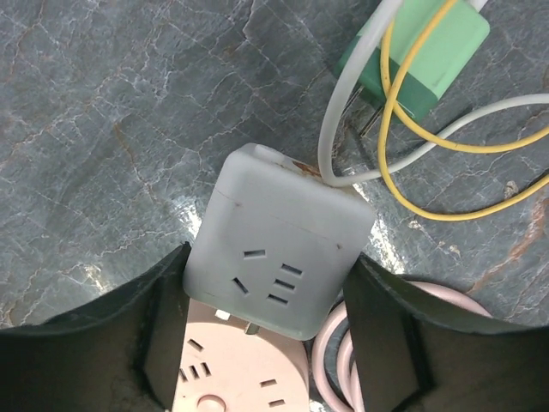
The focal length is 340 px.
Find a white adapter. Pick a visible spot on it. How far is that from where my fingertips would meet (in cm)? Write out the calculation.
Where the fingertips would meet: at (268, 253), depth ≈ 14.9 cm
White adapter: at (283, 236), depth ≈ 11.5 cm
Ahead = object depth − fingertip depth = 11.5 − 14.9 = -3.4 cm
Right of the fingertips ≈ 0.6 cm
Down from the fingertips ≈ -1.1 cm
Distance = √(ahead² + right² + down²) = √((-3.4)² + 0.6² + (-1.1)²) = 3.6 cm
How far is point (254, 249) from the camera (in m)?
0.117
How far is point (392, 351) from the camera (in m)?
0.085
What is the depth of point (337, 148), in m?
0.162
